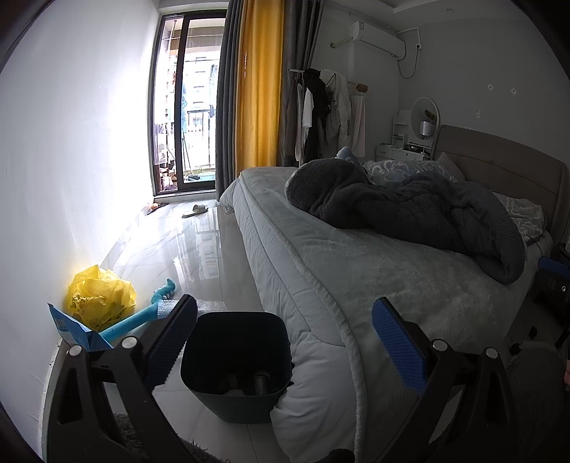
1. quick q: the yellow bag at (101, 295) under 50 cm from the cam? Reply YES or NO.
NO
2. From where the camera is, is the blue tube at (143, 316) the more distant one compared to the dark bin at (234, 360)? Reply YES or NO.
YES
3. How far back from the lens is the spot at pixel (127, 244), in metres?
around 1.311 m
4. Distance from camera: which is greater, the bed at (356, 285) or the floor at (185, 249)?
the floor
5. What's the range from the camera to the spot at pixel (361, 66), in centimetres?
around 196.0 cm
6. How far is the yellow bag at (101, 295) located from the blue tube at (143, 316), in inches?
around 8.4 in
